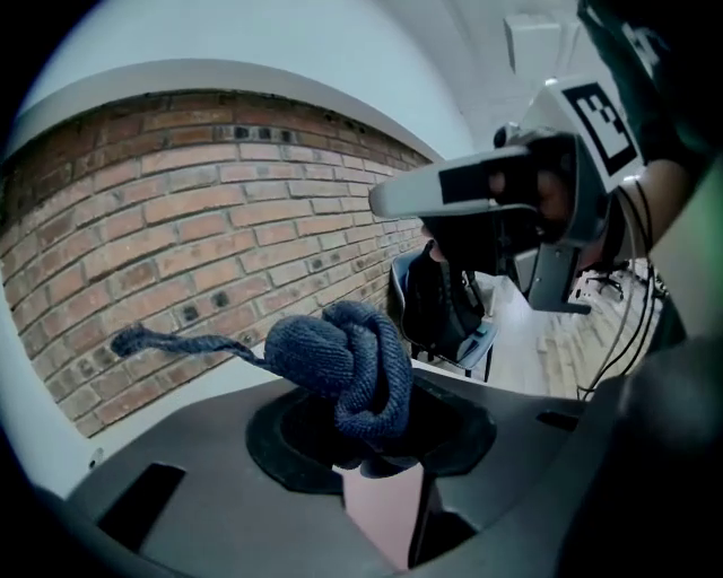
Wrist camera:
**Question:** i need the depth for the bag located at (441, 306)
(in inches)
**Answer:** Roughly 27 inches.

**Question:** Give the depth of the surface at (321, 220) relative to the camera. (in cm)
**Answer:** Roughly 52 centimetres.

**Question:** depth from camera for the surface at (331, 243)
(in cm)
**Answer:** Roughly 56 centimetres.

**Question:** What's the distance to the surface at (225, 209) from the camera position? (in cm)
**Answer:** Roughly 31 centimetres.

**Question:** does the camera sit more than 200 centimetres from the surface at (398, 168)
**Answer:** No.

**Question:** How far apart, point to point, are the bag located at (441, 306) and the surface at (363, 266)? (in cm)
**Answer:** Roughly 36 centimetres.

